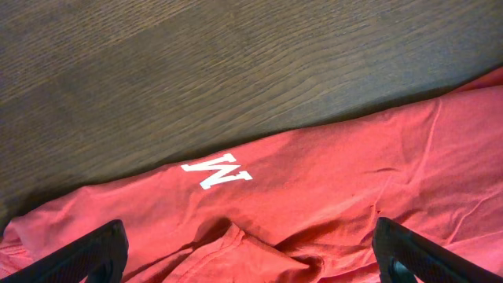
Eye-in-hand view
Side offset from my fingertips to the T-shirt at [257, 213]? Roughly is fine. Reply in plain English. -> 5 mm to the right, more or less.
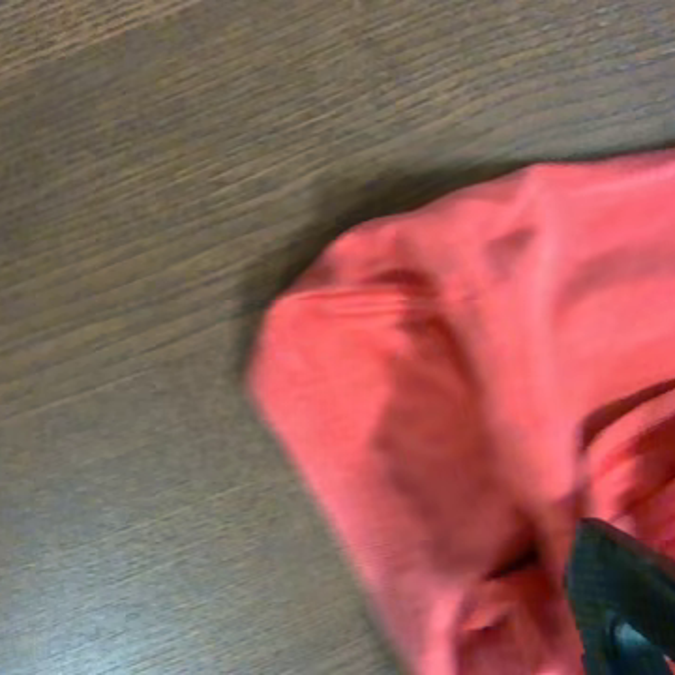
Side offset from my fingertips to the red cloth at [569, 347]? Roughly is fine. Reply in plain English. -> 96 mm to the right, more or less.
